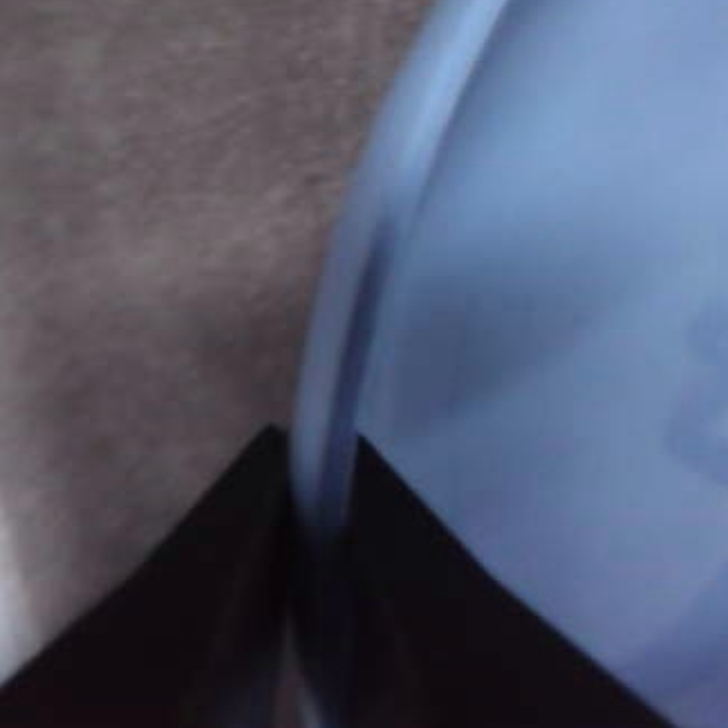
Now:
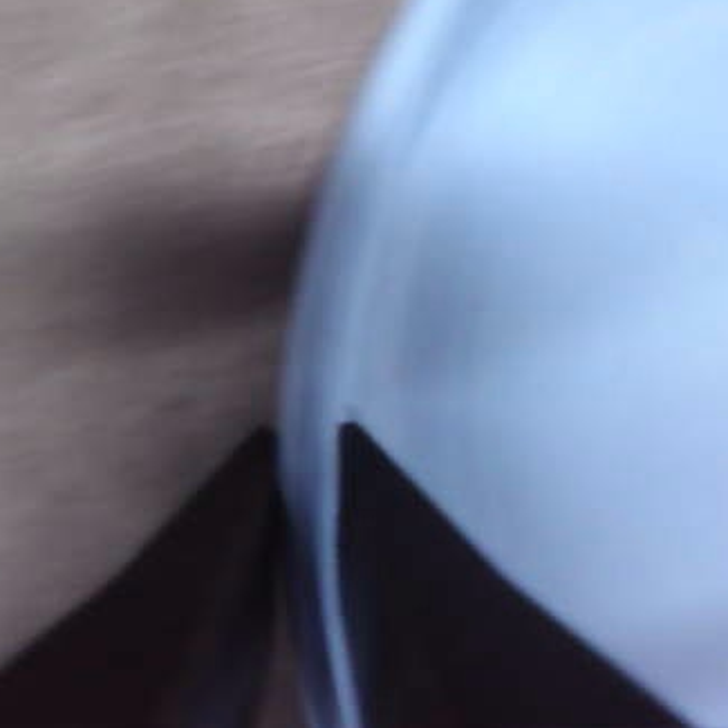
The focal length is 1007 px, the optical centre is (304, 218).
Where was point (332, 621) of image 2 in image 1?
on the gripper
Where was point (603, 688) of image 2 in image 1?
on the gripper
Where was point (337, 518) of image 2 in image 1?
on the gripper
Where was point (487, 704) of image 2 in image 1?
on the gripper
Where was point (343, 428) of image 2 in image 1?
on the gripper
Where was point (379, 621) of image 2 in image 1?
on the gripper
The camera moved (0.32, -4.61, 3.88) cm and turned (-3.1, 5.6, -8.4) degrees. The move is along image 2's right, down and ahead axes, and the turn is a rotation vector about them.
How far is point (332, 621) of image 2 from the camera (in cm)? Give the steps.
In image 1: it moves with the camera, so can't triangulate
Depth ≈ 10.9 cm
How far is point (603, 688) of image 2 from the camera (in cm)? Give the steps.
In image 1: it moves with the camera, so can't triangulate
Depth ≈ 7.0 cm
